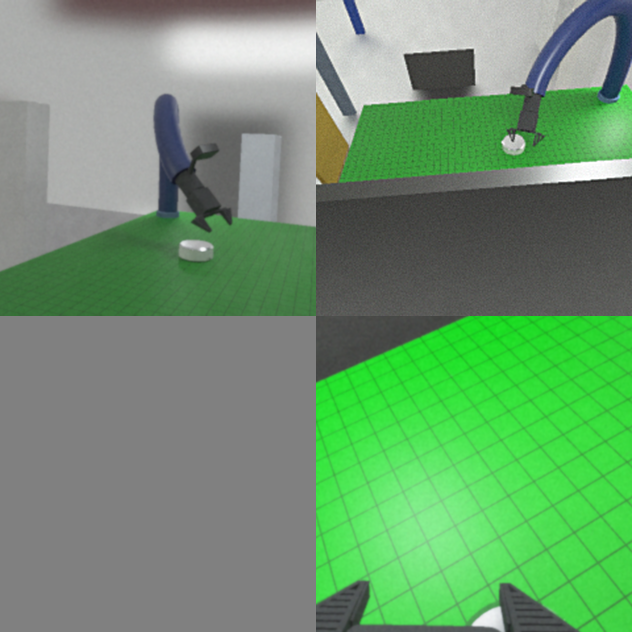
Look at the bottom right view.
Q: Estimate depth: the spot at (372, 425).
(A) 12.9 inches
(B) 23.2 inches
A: (A)
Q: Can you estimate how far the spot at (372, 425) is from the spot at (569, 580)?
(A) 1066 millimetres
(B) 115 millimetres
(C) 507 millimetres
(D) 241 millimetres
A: (D)
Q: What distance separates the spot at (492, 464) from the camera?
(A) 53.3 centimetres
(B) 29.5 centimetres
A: (B)
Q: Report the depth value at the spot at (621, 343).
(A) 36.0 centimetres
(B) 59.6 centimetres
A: (A)
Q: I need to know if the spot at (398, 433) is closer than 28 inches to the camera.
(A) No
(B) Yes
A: (B)
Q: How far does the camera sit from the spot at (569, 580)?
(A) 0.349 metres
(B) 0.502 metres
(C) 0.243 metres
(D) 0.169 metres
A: (C)
